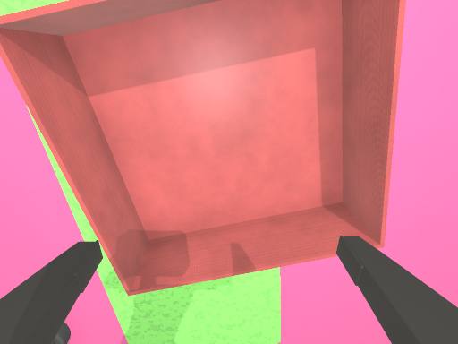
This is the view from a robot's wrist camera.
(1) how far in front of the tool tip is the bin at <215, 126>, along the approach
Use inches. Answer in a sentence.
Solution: It's 7.3 in.
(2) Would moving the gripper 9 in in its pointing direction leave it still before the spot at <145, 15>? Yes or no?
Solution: No.
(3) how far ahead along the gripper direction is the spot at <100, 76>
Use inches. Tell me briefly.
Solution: Estimated 7.2 in.
